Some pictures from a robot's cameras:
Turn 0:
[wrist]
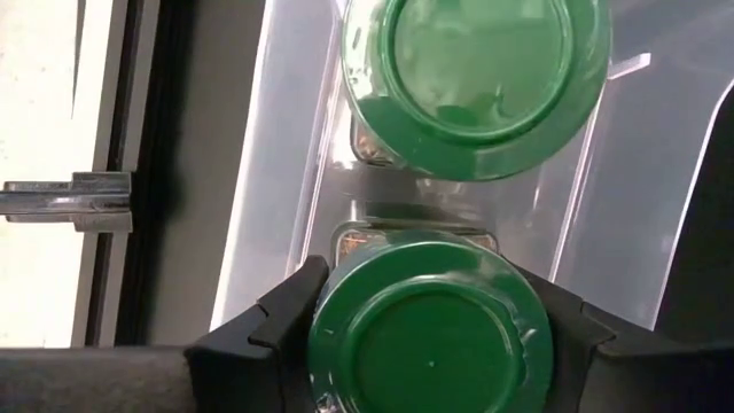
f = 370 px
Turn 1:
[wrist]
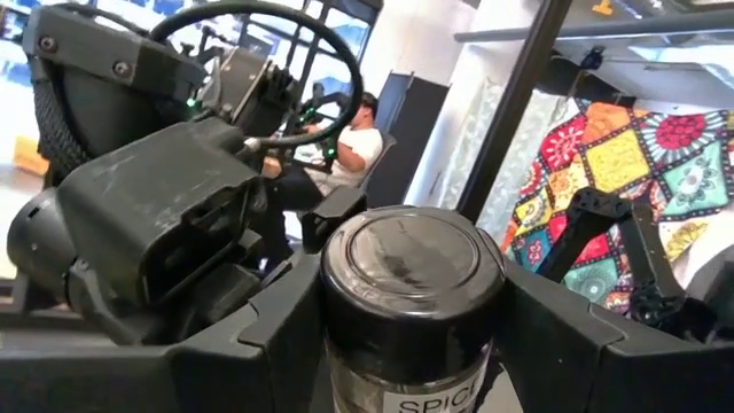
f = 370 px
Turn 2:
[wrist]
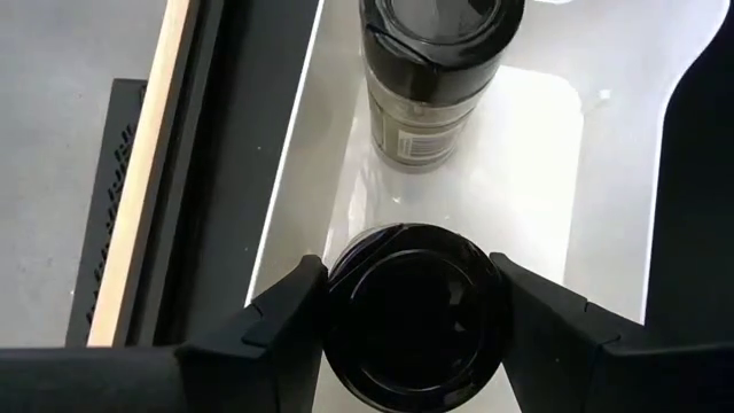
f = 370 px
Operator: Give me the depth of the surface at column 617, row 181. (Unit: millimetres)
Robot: It's roughly 160 mm from the lens.
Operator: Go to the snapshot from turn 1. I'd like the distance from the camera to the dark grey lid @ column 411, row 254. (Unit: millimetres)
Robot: I'd estimate 93 mm.
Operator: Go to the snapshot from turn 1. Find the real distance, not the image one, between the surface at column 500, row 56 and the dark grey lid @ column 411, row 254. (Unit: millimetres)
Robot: ~3686 mm
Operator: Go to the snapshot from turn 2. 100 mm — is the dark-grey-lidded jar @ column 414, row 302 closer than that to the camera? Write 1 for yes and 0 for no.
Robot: 1
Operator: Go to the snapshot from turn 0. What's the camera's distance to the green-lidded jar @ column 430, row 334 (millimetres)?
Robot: Close to 64 mm.
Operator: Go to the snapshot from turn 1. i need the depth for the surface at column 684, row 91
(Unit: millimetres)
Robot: I'd say 1602 mm.
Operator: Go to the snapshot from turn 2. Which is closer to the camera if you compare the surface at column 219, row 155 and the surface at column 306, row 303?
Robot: The surface at column 306, row 303, it seems.
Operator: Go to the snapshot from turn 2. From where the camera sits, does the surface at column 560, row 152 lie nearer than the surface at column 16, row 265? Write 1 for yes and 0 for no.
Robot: 1
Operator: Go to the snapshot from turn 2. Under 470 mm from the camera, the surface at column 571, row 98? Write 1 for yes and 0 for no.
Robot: 1
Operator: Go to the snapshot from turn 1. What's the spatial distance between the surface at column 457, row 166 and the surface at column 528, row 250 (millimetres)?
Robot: Just about 888 mm.
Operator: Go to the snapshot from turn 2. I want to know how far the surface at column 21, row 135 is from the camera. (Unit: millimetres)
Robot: The camera is 1117 mm from the surface at column 21, row 135.
